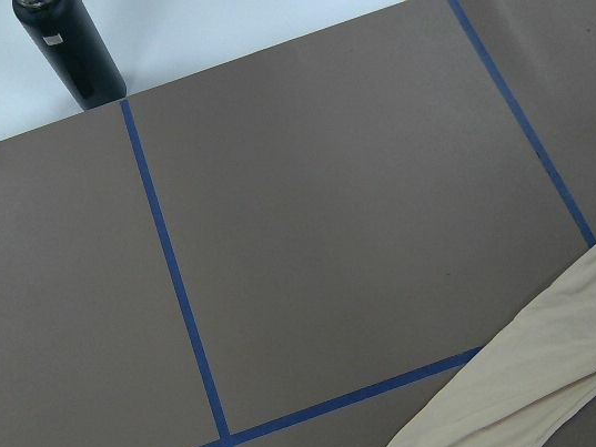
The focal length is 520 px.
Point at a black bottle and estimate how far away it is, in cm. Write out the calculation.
Position in the image: (60, 27)
Endpoints: (49, 61), (96, 29)
Size in pixels = √((96 − 49)² + (61 − 29)²) = 57 px
True size ≈ 6.6 cm
Distance from the camera = focal length × true size ÷ size in pixels = 520 × 6.6 ÷ 57 = 60.2 cm
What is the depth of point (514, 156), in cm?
53.7
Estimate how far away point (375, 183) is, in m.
0.54
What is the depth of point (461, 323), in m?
0.49
